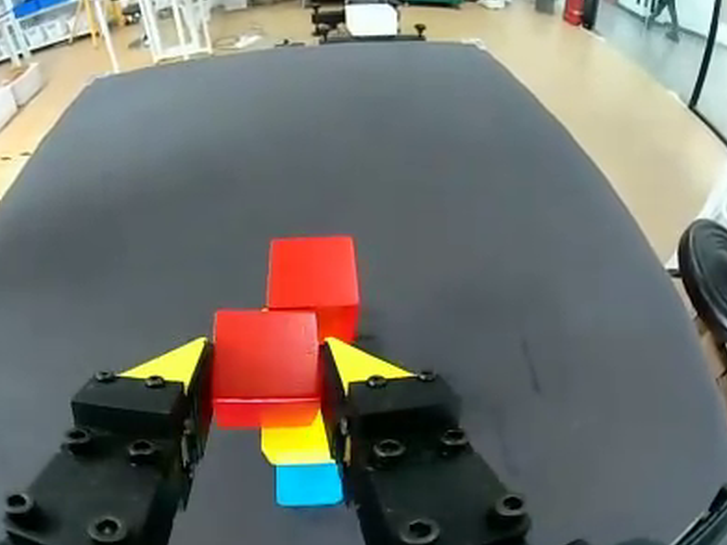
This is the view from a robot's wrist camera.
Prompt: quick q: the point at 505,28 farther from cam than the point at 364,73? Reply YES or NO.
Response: YES

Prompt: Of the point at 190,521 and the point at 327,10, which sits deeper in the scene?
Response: point at 327,10

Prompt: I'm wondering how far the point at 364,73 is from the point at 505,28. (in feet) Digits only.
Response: 10.6

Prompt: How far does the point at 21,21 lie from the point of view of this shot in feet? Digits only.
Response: 7.8

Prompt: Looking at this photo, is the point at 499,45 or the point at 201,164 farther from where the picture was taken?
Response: point at 499,45

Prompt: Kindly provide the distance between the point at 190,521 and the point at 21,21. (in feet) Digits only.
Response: 16.6

